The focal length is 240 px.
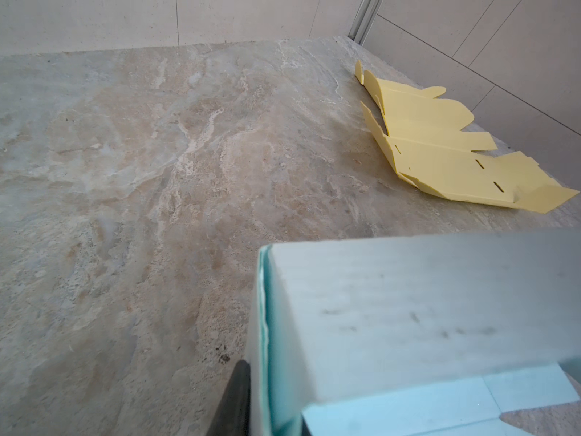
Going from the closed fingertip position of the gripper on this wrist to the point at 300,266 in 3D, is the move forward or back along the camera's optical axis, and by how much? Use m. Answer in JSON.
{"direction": "back", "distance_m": 0.029}

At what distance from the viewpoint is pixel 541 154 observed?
53.5 cm

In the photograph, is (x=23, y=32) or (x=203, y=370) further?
(x=23, y=32)

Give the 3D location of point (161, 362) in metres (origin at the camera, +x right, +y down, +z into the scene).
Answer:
(-0.078, 0.081, 0.134)

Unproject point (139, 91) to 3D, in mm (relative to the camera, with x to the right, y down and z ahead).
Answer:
(-182, -141, 276)

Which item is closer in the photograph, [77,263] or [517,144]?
[77,263]

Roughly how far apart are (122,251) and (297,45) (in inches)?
19.51

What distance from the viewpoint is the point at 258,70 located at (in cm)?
39.4

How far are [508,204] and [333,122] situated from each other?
24.4 cm

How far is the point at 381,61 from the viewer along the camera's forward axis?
1.917 feet

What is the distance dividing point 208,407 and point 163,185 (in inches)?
6.53

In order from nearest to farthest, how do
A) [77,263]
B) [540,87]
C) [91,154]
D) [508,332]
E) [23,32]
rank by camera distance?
[508,332], [77,263], [91,154], [23,32], [540,87]

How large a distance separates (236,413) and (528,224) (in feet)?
1.436

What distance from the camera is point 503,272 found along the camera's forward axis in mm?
75

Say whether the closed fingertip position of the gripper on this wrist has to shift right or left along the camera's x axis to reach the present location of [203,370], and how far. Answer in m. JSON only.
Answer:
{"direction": "left", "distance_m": 0.040}

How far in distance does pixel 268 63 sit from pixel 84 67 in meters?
0.265

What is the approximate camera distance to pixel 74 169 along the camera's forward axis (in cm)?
18.7

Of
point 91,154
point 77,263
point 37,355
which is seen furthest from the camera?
point 91,154

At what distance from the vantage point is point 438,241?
0.261ft

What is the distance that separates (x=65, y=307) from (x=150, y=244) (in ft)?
0.203

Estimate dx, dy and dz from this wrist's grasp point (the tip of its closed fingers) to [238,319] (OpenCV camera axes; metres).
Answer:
(-0.023, 0.011, 0.073)

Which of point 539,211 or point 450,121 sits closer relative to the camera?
point 539,211

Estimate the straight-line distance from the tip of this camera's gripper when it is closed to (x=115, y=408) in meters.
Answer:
0.092

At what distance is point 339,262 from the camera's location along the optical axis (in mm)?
64

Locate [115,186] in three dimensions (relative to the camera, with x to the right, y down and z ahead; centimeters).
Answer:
(-15.1, -2.6, 19.2)

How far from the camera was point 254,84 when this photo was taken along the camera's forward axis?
36.4 centimetres

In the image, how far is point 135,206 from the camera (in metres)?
0.187
